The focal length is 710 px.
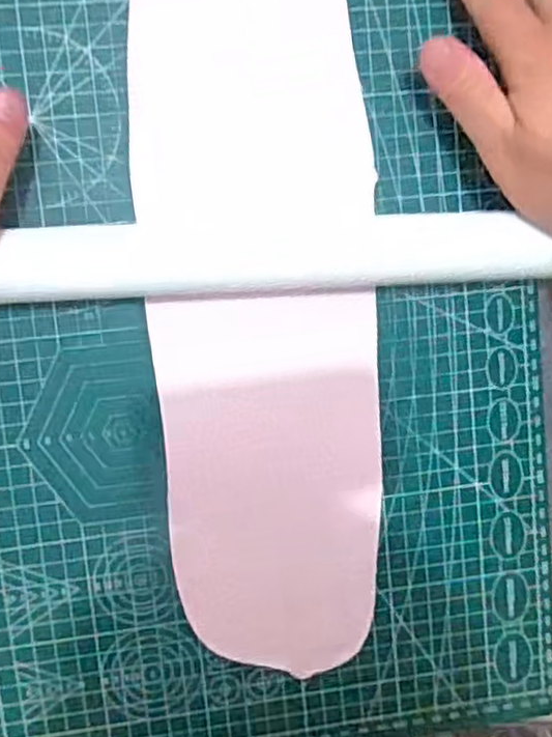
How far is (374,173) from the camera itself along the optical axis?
1.118 feet

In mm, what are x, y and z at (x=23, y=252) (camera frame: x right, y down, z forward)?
(-112, -52, 312)

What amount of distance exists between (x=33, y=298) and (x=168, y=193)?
0.079 metres

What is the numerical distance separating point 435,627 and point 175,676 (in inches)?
5.40

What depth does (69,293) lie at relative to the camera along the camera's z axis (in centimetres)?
32.3

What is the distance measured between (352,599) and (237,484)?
0.282 feet

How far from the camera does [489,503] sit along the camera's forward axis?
1.235ft

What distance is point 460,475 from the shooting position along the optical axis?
371mm

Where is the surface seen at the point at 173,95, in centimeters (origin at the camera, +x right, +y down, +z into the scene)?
(-4.8, -12.7, 32.6)

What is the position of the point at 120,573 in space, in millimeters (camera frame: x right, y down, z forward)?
(-77, 101, 354)

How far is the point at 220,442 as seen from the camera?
14.01 inches

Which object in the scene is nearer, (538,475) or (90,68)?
(90,68)

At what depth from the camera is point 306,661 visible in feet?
1.228

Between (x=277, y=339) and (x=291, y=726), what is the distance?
0.665 ft

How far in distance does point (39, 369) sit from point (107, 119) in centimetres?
12.1

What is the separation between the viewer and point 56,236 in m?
0.318

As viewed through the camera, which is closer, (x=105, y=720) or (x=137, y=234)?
(x=137, y=234)

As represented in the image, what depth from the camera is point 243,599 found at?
36.8 centimetres

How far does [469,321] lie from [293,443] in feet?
0.355

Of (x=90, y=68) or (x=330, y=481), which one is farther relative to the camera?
(x=330, y=481)

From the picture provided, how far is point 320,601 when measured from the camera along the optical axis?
374 millimetres
